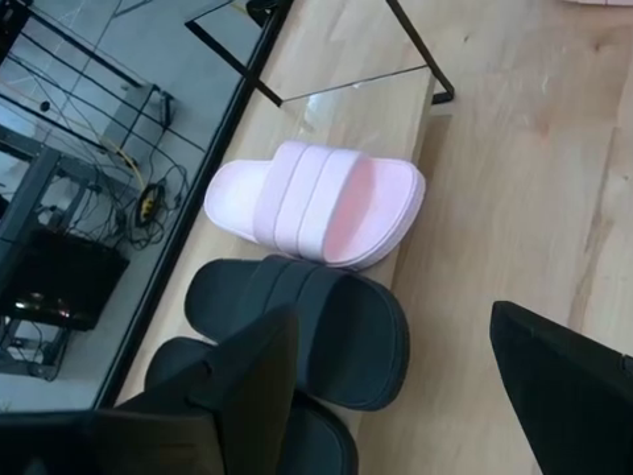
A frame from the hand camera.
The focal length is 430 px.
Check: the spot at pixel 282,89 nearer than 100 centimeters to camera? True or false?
true
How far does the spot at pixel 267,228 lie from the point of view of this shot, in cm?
35.2 centimeters
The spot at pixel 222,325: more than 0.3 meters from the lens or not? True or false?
true
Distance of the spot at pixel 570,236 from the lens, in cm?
29.4 centimeters
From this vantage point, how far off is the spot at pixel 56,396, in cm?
241.1 centimeters
